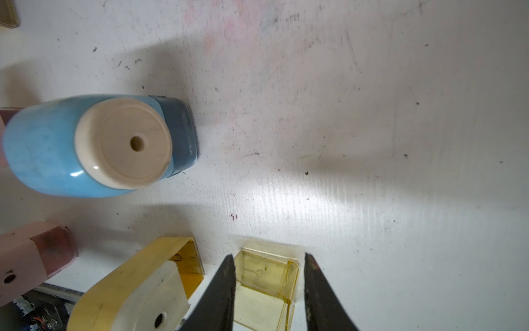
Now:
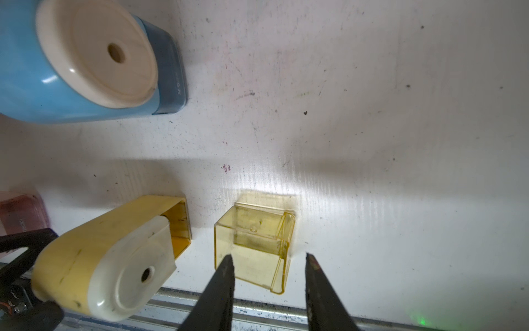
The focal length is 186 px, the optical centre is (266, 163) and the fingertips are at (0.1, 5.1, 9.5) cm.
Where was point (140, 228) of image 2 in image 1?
[151, 277]
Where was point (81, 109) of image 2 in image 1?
[104, 194]
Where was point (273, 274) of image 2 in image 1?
[277, 321]
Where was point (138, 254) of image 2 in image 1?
[150, 303]
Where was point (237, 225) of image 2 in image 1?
[244, 268]
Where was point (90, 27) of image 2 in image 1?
[116, 132]
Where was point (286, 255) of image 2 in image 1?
[291, 300]
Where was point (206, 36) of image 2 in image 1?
[215, 102]
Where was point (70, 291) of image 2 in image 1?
out of view
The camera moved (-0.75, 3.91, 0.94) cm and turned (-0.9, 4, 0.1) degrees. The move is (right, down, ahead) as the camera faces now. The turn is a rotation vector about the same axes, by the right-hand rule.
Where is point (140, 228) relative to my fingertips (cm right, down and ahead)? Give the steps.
Same point in image 1: (151, 277)
Lens distortion: small
With the camera's turn undone = (151, 277) rotated by (0.9, -4, -0.1) degrees = (134, 279)
Shift in y = 279 - 228 = 51 px
Pixels from centre = 279 - 163 = 116 px
Depth = (focal length · move down - pixels from centre · move ahead) / shift = (186 · 3.91 - 116 · 0.94) / 51 = (727.26 - 109.04) / 51 = 618.22 / 51 = 12.1 cm
Right of the camera ≈ -8.3 cm
Down from the camera ≈ 4.0 cm
From the fingertips = (right, down, depth) - fingertips = (-8.3, 4.0, 12.1) - (0.1, 5.1, 9.5) = (-8.4, -1.1, 2.6) cm
Between the fingers? no
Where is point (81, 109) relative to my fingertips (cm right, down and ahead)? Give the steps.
Same point in image 1: (104, 194)
Lens distortion: small
With the camera's turn undone = (104, 194) rotated by (0.9, -4, -0.1) degrees = (80, 193)
Shift in y = 193 - 109 = 84 px
Pixels from centre = 193 - 163 = 30 px
Depth = (focal length · move down - pixels from centre · move ahead) / shift = (186 · 3.91 - 30 · 0.94) / 84 = (727.26 - 28.2) / 84 = 699.06 / 84 = 8.3 cm
Right of the camera ≈ -8.4 cm
Down from the camera ≈ -2.2 cm
From the fingertips = (right, down, depth) - fingertips = (-8.4, -2.2, 8.3) - (0.1, 5.1, 9.5) = (-8.5, -7.3, -1.2) cm
Between the fingers? no
